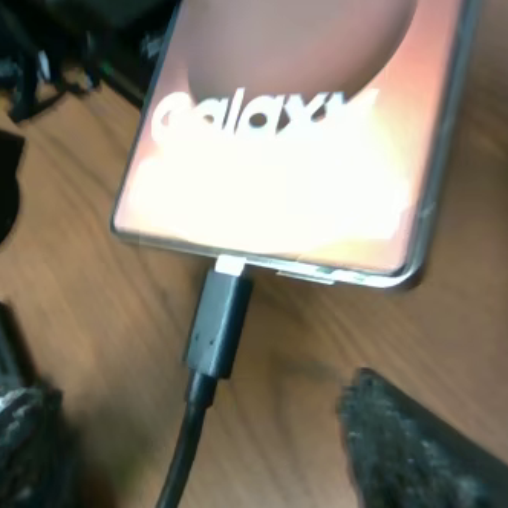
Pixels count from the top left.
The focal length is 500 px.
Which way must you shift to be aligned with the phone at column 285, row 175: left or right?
Right.

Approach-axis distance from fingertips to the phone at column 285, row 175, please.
2.7cm.

